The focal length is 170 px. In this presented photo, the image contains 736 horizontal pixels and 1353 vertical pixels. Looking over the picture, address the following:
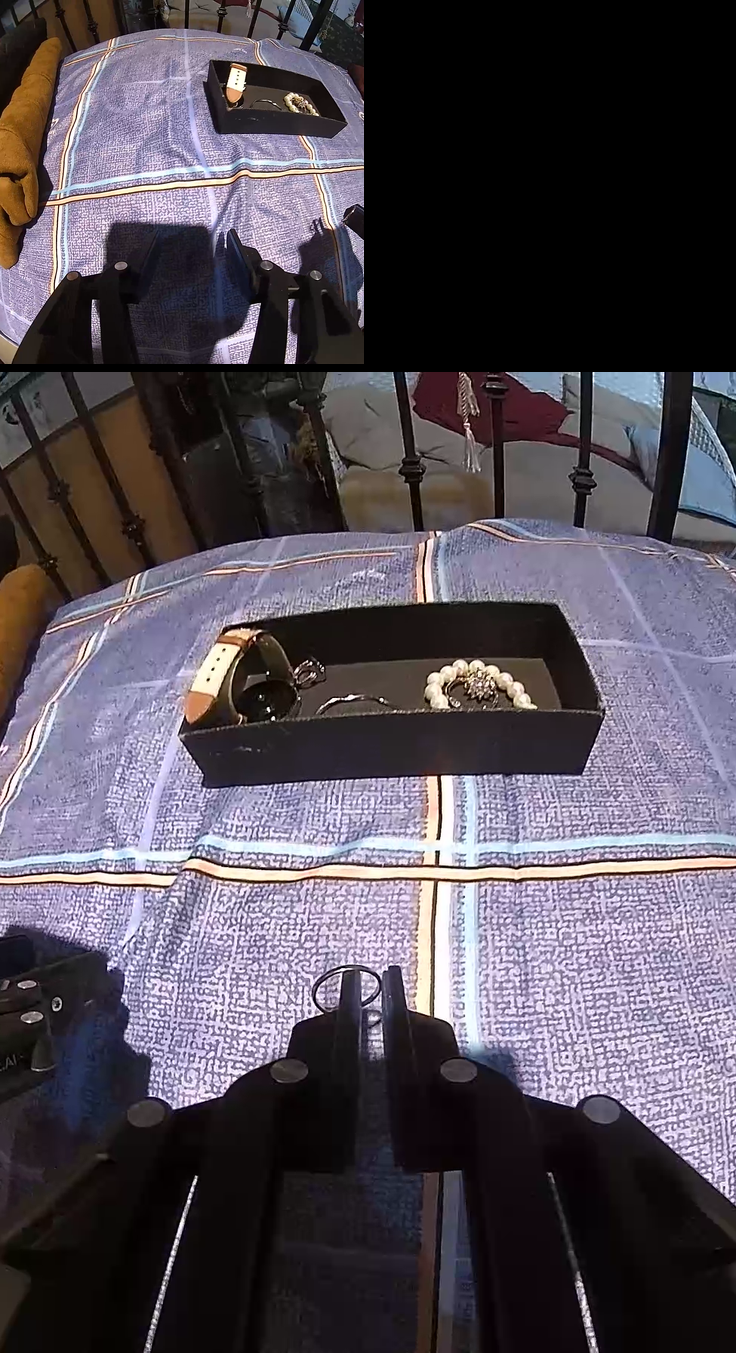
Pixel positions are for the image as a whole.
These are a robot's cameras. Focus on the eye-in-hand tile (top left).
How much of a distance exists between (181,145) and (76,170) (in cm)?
11.9

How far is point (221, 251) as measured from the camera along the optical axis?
13.5 cm

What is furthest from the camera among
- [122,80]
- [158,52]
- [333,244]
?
[158,52]

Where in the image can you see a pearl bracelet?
(301, 105)

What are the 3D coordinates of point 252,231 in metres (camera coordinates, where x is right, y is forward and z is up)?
(0.062, 0.140, -0.044)

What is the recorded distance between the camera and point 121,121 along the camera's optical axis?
18.3cm

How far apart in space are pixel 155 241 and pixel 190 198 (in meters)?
0.062

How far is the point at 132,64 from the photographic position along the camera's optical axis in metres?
0.232

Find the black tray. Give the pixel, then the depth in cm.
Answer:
(276, 123), 16.6 cm

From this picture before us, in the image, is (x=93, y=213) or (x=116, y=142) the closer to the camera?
(x=93, y=213)

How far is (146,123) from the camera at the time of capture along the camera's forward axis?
18.0cm

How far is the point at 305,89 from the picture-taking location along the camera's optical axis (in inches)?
8.17

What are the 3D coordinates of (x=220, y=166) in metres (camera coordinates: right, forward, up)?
(0.037, 0.165, 0.015)

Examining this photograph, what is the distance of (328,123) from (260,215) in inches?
6.37

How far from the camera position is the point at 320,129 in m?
0.171

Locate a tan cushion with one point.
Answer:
[19, 145]

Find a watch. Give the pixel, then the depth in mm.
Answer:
(235,84), 145 mm

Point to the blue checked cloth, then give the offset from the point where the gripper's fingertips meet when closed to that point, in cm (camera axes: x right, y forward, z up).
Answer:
(145, 135), offset (-4.9, 4.9, 9.1)

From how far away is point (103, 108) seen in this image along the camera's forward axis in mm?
195

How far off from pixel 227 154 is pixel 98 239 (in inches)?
5.97

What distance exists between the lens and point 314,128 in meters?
0.170

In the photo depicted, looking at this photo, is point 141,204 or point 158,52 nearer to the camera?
point 141,204
